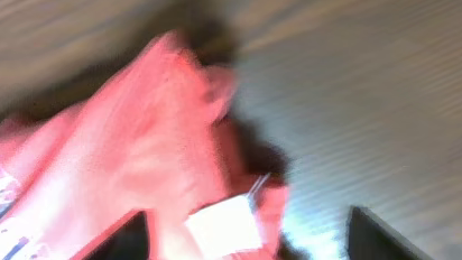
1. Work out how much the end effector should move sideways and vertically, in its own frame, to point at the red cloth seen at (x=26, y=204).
5.2 in left; 2.9 in down
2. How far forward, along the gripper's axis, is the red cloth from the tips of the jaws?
3.9 in
